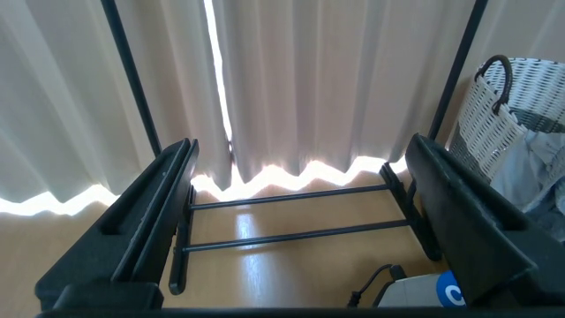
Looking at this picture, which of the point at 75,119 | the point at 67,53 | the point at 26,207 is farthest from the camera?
the point at 26,207

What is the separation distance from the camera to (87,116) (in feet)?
2.766

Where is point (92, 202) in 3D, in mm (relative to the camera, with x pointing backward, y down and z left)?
(-1059, 167, 678)

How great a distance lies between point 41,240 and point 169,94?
2.104 feet

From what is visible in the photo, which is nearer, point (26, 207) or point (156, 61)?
point (156, 61)

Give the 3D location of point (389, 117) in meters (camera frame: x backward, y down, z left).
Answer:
(-1.009, -0.139, -0.385)

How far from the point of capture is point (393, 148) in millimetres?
1093

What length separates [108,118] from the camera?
2.888ft

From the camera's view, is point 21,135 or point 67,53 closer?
point 67,53

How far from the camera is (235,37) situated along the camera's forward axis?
769 mm

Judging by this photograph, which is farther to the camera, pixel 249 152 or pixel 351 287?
pixel 249 152

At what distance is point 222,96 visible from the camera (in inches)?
33.79

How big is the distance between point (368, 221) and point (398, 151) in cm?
31.7

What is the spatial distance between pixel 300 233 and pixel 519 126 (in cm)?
61.4

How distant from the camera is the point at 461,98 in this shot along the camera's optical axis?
0.922m

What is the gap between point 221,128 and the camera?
913 millimetres

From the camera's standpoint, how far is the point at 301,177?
1100mm

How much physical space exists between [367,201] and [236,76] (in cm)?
60.6

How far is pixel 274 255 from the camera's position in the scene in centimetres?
86.7

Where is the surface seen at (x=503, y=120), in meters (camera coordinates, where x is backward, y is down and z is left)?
(-0.592, -0.074, -0.461)

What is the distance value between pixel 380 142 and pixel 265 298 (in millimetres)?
673

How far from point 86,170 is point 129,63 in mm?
635

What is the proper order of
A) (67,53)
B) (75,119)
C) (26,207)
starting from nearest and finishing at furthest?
(67,53) < (75,119) < (26,207)
